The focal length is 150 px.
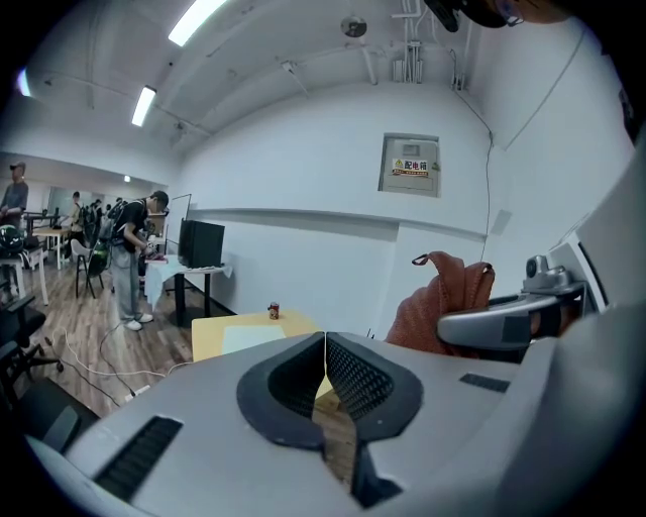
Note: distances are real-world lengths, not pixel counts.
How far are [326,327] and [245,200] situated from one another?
1715 mm

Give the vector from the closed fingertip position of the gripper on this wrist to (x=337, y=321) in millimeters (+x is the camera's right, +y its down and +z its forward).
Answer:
(123, 533, 1226)

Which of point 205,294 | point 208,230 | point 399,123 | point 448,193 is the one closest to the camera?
point 448,193

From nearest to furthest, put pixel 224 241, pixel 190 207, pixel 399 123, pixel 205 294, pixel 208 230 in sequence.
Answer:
pixel 399 123 < pixel 208 230 < pixel 205 294 < pixel 224 241 < pixel 190 207

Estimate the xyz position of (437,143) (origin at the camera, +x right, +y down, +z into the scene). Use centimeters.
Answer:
(96.3, -96.5, 92.6)

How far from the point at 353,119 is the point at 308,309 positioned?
6.420 feet

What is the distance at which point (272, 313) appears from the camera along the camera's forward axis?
0.802 meters

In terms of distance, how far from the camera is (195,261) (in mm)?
1320

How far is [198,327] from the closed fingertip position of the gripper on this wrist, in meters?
0.770

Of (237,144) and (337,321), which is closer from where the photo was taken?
(337,321)

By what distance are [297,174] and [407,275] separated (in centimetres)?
136.4

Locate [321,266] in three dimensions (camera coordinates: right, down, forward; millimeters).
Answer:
(-18, 76, 1424)

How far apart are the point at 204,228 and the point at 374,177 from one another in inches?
68.21

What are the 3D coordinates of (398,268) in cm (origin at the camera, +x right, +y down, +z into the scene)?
(56.6, 7.7, 108.4)

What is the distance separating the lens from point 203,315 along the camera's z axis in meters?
1.732

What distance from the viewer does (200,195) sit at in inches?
88.39

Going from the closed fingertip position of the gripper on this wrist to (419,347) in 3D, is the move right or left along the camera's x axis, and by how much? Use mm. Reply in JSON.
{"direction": "right", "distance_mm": 85}

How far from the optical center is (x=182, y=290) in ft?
5.392

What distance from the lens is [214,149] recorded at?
222.2cm

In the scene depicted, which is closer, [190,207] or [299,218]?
[299,218]

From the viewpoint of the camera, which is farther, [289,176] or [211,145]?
[211,145]

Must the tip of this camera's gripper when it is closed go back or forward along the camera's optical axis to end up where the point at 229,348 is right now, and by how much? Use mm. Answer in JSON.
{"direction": "forward", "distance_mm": 318}

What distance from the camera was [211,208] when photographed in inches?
79.70

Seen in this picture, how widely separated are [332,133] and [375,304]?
167.3 cm

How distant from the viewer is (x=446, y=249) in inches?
37.07

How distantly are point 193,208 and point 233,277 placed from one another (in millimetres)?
1786

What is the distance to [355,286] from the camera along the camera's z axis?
1.288 metres
